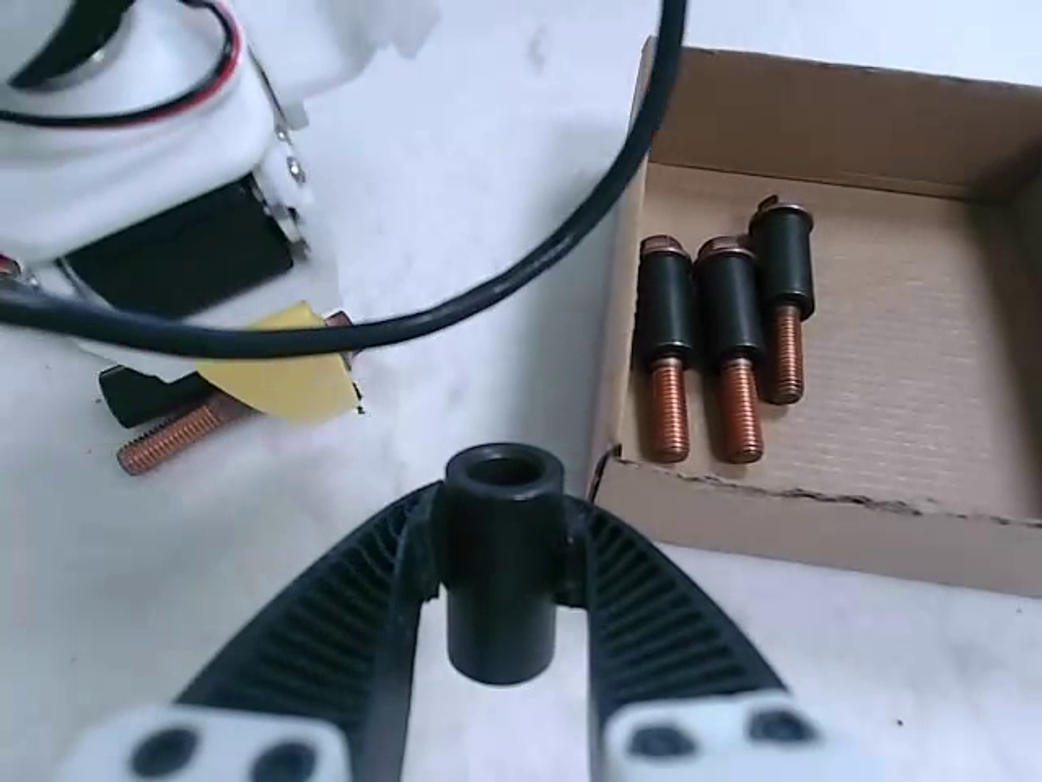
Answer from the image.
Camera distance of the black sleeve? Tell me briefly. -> That's 4.7 inches.
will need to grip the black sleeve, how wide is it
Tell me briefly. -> I'd say 0.8 inches.
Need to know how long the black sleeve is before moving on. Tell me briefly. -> Approximately 1.7 inches.
